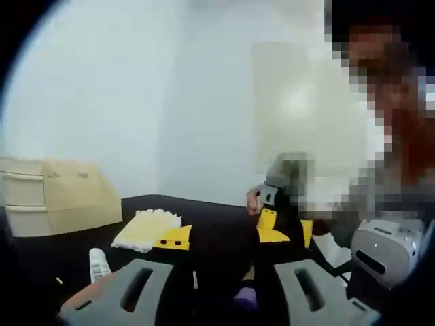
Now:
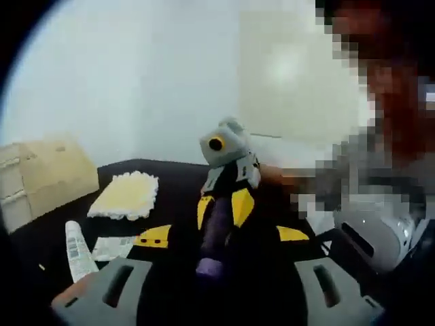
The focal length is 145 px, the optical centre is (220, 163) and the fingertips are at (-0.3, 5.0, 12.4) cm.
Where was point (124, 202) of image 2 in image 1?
[148, 236]
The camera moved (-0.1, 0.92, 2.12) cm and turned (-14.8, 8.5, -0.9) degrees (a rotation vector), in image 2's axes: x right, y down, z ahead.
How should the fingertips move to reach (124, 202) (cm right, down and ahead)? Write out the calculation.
Same point in image 1: (148, 236)
Lens distortion: too large to triangulate
Estimated depth ≈ 20.3 cm
Right of the camera ≈ -16.7 cm
Down from the camera ≈ 6.7 cm
Offset = (right, down, depth) - fingertips = (-16.7, 6.7, 20.3) - (-0.3, 5.0, 12.4) = (-16.4, 1.7, 7.9) cm
Is that point where the fingertips would close? no
